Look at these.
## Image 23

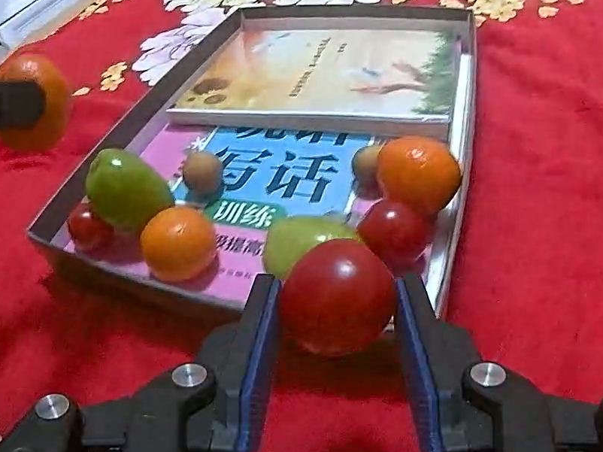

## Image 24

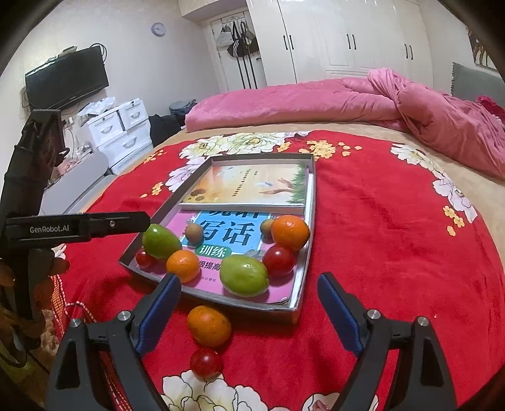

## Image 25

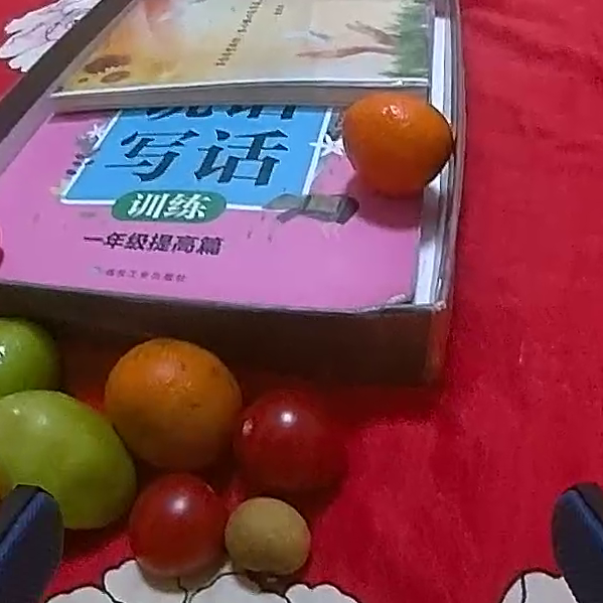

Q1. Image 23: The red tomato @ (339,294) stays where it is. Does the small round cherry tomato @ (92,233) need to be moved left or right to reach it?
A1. Right.

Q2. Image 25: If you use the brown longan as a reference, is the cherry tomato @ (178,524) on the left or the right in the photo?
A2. Left.

